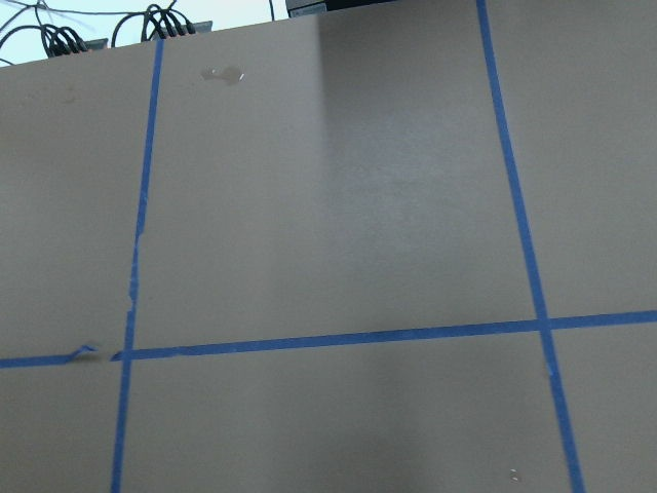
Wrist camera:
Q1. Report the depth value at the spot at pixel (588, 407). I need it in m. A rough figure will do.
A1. 0.40

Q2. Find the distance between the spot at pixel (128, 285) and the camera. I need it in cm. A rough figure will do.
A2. 50

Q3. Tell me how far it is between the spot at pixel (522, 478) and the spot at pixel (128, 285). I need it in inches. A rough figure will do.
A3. 16

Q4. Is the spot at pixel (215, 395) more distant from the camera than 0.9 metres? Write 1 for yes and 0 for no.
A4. 0

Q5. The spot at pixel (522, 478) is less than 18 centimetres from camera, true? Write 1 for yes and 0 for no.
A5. 0

